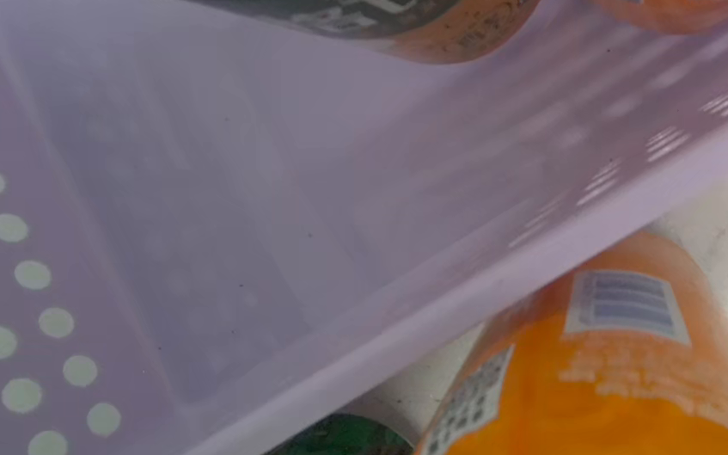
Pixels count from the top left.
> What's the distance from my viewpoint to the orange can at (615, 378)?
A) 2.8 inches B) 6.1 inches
A
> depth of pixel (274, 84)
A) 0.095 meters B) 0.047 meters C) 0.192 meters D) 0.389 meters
C
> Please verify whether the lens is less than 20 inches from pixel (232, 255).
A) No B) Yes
B
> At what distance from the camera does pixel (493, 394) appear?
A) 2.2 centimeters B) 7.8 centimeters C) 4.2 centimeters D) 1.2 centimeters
B
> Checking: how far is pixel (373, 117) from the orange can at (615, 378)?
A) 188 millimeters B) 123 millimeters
B
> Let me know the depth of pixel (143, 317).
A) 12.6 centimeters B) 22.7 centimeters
B
